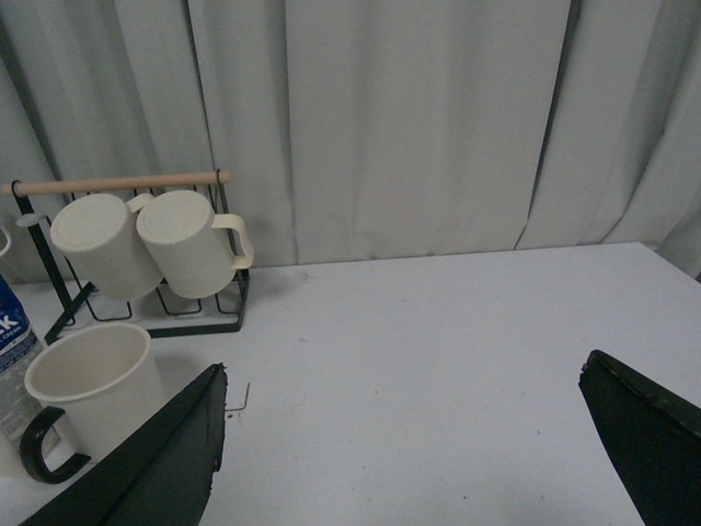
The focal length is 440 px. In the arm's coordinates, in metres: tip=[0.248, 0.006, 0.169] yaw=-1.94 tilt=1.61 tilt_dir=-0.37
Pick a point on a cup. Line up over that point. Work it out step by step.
Cup: pixel (179, 227)
Going straight down, the gripper lands: below the picture
Gap right in the picture ≈ -0.181 m
Gap up in the picture ≈ 0.319 m
Picture right, in the arm's axes = (cos(yaw), sin(yaw)) = (cos(-1.94), sin(-1.94)) = (-0.361, -0.933)
Picture up, in the arm's axes = (-sin(yaw), cos(yaw)) = (0.933, -0.361)
Move = gap right × picture right + gap up × picture up = -0.181 × (-0.361, -0.933) + 0.319 × (0.933, -0.361) = (0.363, 0.054) m
Goal = tip + move = (0.248, 0.006) + (0.363, 0.054) = (0.611, 0.060) m
Length of the move = √(0.363² + 0.054²) = 0.367 m
Lined up already (within 0.02 m)? 0.367 ≥ 0.02, so no
